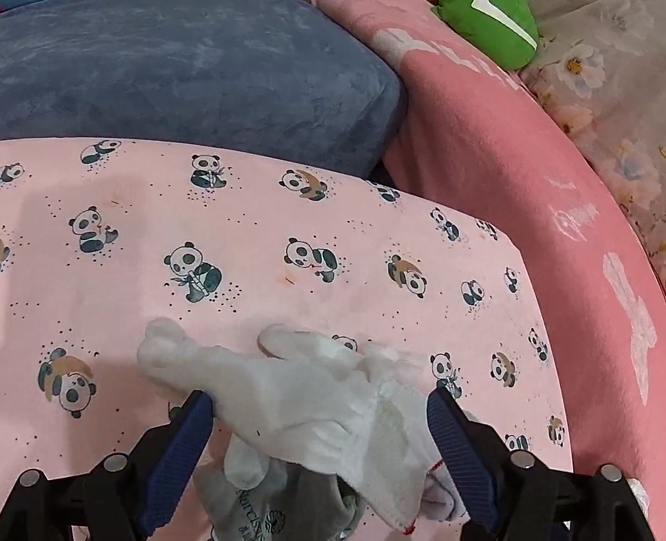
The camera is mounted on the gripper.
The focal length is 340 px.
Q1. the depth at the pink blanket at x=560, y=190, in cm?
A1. 40.7

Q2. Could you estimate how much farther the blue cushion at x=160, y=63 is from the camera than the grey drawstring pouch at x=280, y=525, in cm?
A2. 14.7

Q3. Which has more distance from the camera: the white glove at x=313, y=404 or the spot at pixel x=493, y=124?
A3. spot at pixel x=493, y=124

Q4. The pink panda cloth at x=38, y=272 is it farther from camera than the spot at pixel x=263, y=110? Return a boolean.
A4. false

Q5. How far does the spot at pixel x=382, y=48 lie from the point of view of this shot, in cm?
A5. 47.3

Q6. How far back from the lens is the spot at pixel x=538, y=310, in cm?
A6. 31.5

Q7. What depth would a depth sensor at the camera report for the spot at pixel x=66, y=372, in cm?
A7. 12.0

